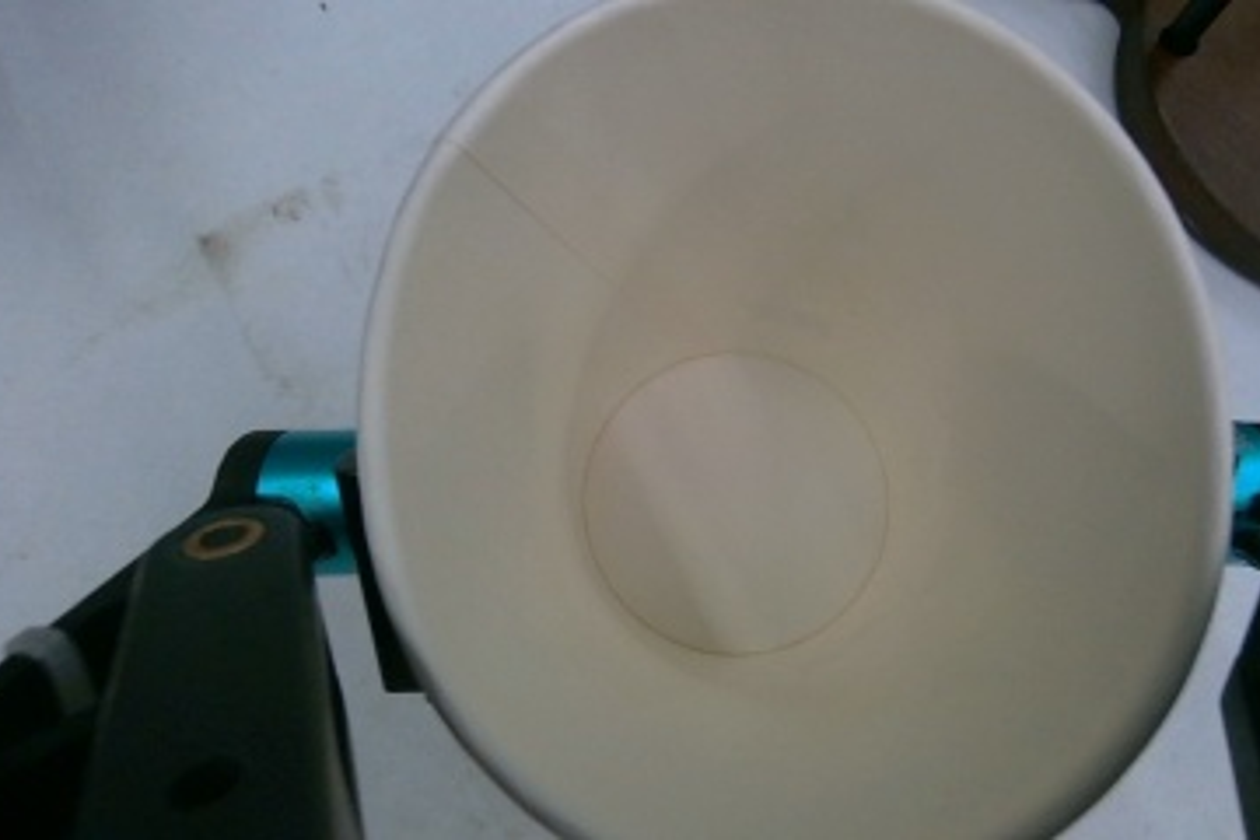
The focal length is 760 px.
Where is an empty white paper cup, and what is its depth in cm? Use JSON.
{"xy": [789, 435], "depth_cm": 11.7}
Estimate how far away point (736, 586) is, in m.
0.111
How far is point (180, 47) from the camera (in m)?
0.167
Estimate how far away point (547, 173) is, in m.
0.077
